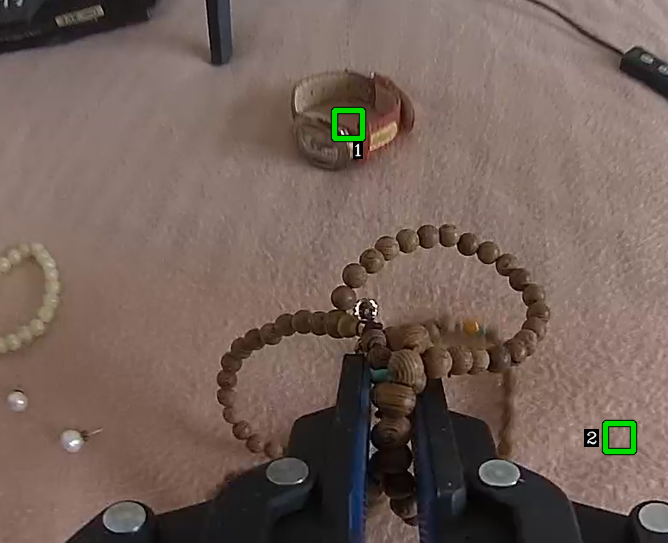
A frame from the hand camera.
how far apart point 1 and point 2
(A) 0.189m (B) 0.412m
(A) 0.189m
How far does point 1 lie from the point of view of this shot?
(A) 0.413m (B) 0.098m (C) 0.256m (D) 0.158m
(C) 0.256m
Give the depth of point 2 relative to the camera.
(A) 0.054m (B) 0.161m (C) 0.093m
(B) 0.161m
